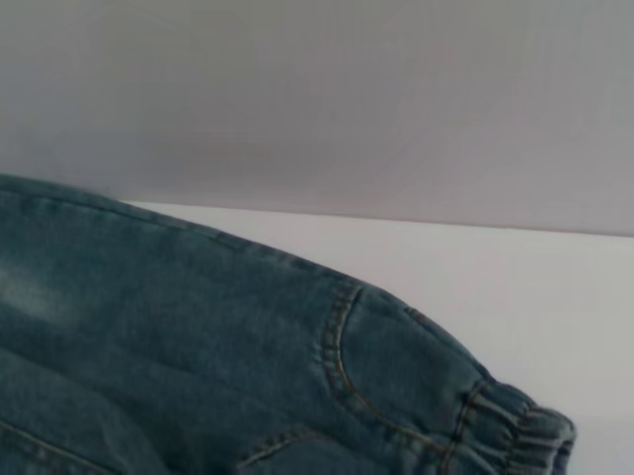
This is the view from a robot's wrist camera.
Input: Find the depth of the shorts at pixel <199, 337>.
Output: Maybe 14.9 in.
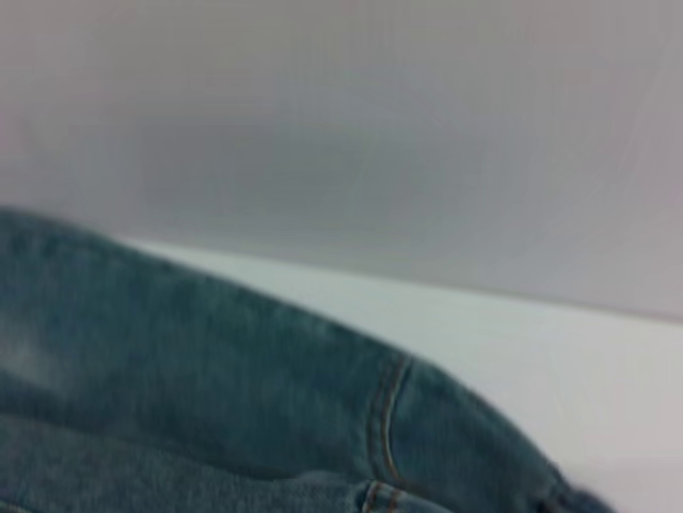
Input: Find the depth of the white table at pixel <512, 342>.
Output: Maybe 15.2 in.
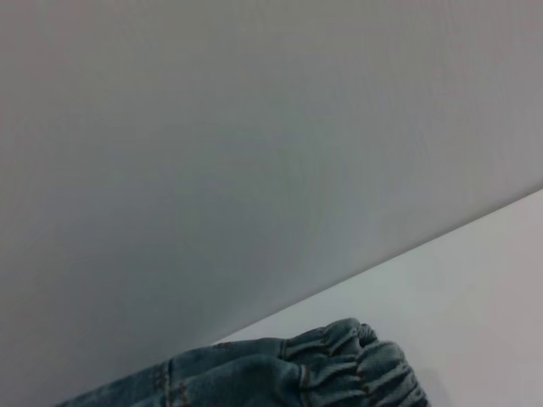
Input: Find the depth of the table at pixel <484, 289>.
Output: Maybe 13.4 in.
